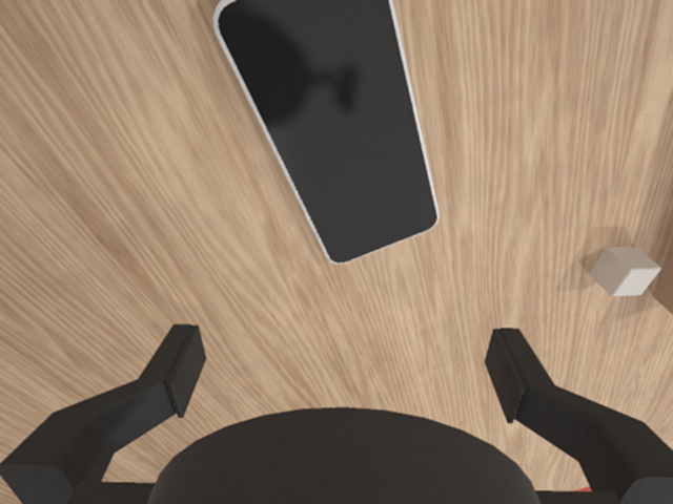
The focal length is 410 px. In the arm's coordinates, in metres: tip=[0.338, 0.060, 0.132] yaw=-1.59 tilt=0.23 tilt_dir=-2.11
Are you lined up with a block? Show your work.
Block: at (624, 271)
Going straight down, the gripper lands at: (304, 183)
Gap right in the image ≈ 0.231 m
Gap up in the image ≈ -0.089 m
Image right, in the arm's axes = (cos(yaw), sin(yaw)) = (cos(-1.59), sin(-1.59)) = (-0.019, -1.000)
Image up, in the arm's axes = (-sin(yaw), cos(yaw)) = (1.000, -0.019)
Move = gap right * image right + gap up * image up = 0.231 * (-0.019, -1.000) + (-0.089) * (1.000, -0.019) = (-0.093, -0.229) m
New position = tip + move = (0.338, 0.060) + (-0.093, -0.229) = (0.245, -0.169) m
Distance to move = sqrt((-0.093)^2 + (-0.229)^2) = 0.247 m
Lined up (within 0.02 m)? 0.247 >= 0.02, so no
